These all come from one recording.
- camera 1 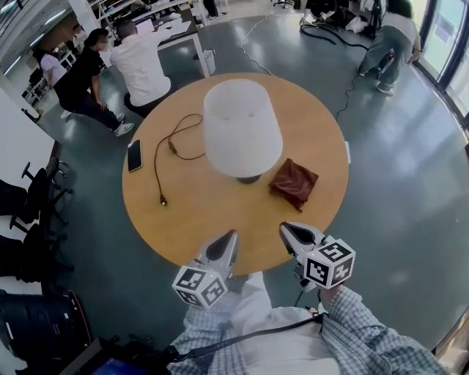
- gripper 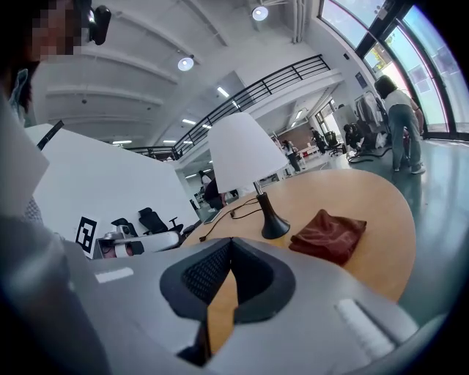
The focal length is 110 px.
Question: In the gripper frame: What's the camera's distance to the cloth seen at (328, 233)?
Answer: 0.183 metres

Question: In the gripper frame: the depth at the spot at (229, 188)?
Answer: 0.230 metres

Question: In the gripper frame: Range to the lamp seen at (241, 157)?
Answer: 0.218 metres

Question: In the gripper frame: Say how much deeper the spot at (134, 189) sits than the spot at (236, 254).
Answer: 1.740 metres

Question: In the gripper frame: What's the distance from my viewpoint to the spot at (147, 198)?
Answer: 2.024 metres

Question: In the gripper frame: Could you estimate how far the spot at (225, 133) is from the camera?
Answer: 0.234 metres

